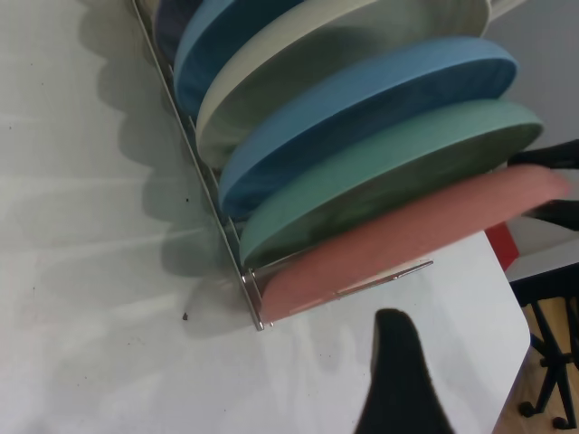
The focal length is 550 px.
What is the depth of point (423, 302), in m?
0.53
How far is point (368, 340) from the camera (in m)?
0.11
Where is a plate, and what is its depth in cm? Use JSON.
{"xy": [450, 144], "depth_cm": 25.1}
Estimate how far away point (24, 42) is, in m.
0.31
